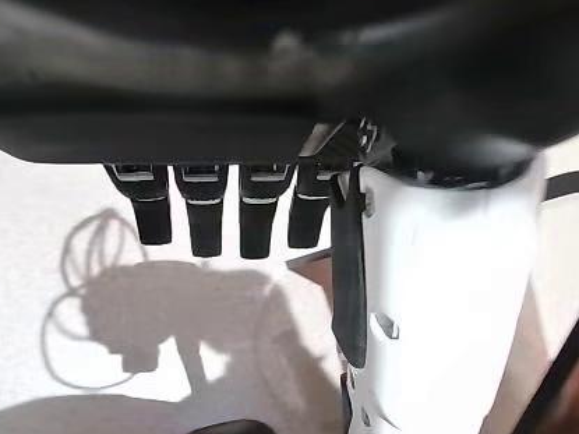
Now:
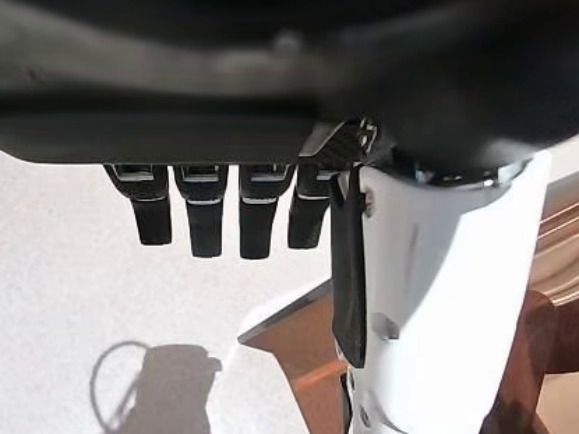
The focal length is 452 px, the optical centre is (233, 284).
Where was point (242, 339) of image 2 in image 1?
[289, 264]
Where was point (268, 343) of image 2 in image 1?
[316, 275]
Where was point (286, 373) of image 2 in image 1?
[330, 312]
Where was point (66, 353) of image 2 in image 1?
[89, 239]
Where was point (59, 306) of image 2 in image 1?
[88, 182]
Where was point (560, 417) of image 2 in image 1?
out of view
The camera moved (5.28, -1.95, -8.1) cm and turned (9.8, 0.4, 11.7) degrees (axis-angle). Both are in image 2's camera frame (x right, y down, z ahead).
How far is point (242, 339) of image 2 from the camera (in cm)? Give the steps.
Match in image 1: (289, 264)
Lens distortion: small
Without the rotation = (289, 264) rotated by (-9.8, -0.4, -11.7) degrees = (289, 330)
Shift in x = 289 - 242 = 47 px
Pixels from centre = 289 - 233 = 56 px
Depth = (focal length * move right - pixels from centre * move ahead) / shift = (452 * 5.28 - 56 * (-8.1)) / 47 = (2386.56 - (-453.6)) / 47 = 2840.16 / 47 = 60.4 cm
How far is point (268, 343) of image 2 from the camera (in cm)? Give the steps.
Match in image 1: (316, 275)
Lens distortion: small
Without the rotation = (316, 275) rotated by (-9.8, -0.4, -11.7) degrees = (318, 336)
Shift in x = 318 - 268 = 50 px
Pixels from centre = 318 - 233 = 85 px
Depth = (focal length * move right - pixels from centre * move ahead) / shift = (452 * 5.28 - 85 * (-8.1)) / 50 = (2386.56 - (-688.5)) / 50 = 3075.06 / 50 = 61.5 cm
